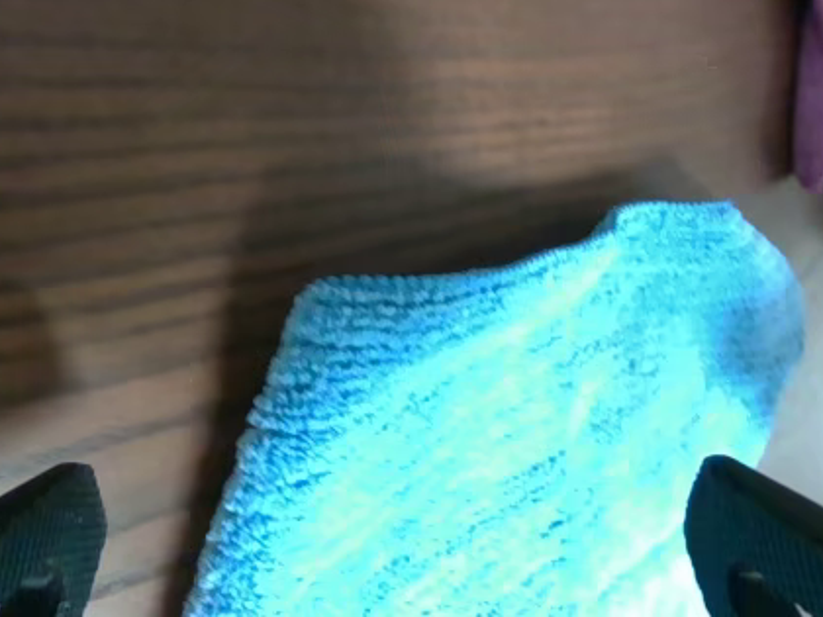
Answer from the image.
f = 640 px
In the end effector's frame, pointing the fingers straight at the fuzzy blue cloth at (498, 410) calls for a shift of 3.2 centimetres to the right and 4.0 centimetres down.
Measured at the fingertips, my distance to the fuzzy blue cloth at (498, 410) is 8.5 centimetres.
